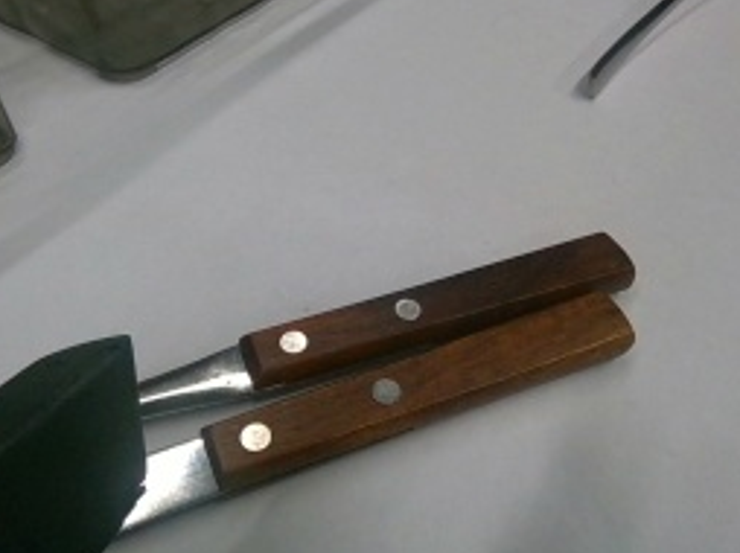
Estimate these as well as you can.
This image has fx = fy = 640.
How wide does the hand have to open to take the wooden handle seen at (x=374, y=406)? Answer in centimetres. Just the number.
1.4
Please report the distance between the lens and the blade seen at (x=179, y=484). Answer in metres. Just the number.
0.121
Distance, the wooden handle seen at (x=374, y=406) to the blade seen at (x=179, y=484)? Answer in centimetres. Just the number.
4.1
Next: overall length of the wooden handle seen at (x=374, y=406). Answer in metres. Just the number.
0.098
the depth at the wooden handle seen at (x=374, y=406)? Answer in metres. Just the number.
0.130
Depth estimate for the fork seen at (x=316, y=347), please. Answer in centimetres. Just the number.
13.7
